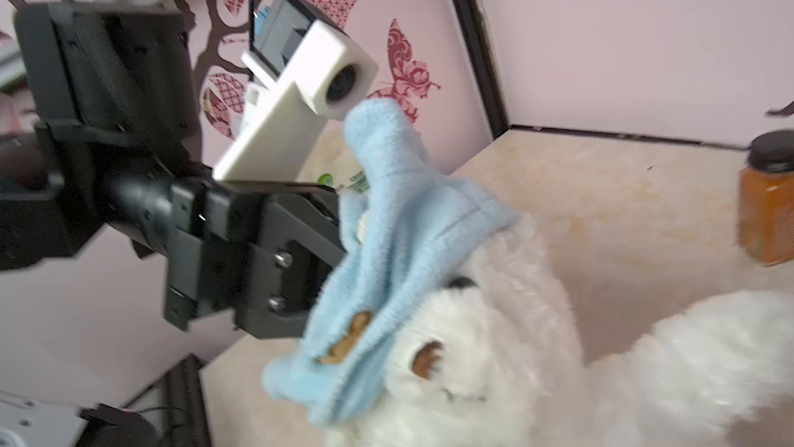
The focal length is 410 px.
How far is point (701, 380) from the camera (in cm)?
16.7
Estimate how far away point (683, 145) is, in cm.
58.9
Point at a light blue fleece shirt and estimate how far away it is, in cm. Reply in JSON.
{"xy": [434, 215], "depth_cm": 16.7}
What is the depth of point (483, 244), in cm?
16.8
